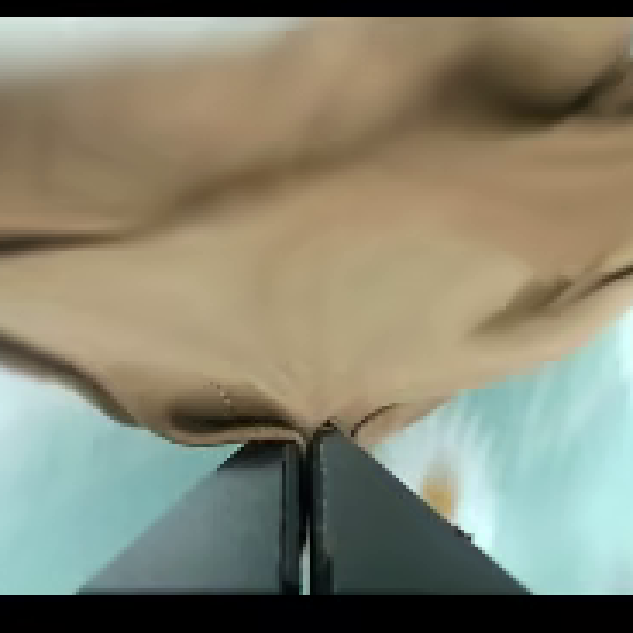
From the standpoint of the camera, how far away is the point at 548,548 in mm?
622

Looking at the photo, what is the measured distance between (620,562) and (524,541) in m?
0.12

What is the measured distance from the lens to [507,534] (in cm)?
59.6

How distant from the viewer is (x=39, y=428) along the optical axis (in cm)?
39.9

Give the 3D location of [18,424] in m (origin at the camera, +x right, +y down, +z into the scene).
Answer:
(-0.142, 0.052, 0.393)

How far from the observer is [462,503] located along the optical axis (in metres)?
0.57

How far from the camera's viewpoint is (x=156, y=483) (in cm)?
43.1

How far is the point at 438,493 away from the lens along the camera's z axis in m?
0.56

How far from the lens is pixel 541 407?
0.64m

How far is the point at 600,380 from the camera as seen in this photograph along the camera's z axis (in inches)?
27.46

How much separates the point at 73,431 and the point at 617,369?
0.49 m

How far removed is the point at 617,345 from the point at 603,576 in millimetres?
195

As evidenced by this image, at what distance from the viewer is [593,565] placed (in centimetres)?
65.1

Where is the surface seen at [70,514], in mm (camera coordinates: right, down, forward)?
(-121, 97, 404)

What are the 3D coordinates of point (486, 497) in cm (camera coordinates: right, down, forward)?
(12.1, 12.9, 59.0)

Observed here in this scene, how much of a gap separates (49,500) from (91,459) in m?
0.03
